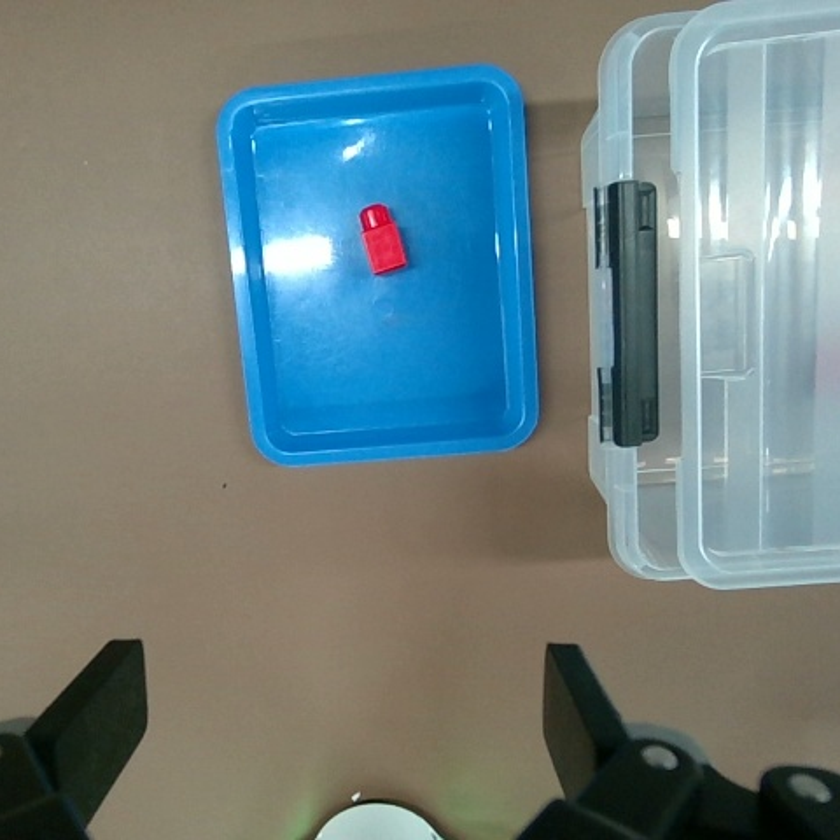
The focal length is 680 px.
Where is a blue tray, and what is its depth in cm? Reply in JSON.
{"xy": [406, 363], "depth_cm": 63.8}
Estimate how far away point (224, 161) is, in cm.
59.0
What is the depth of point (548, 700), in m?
0.14
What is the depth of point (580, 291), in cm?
62.2
